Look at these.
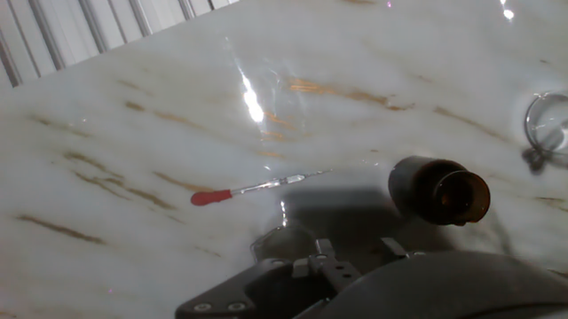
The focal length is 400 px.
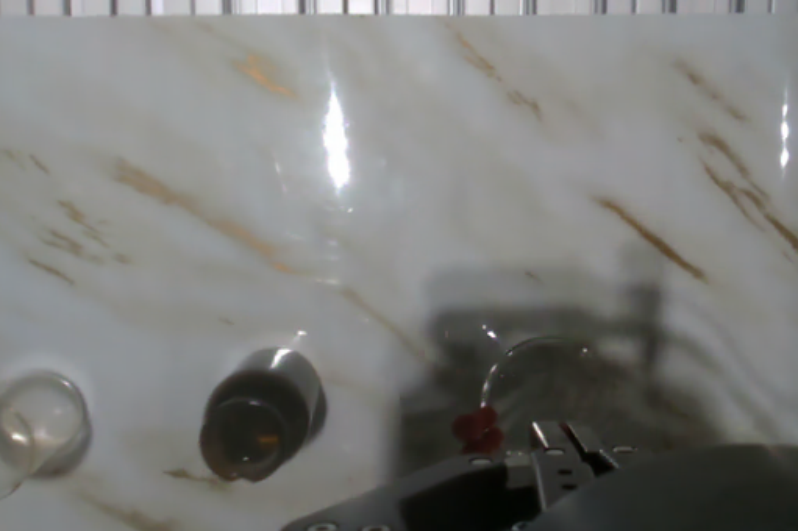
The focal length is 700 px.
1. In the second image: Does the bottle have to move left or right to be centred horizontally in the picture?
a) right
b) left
a)
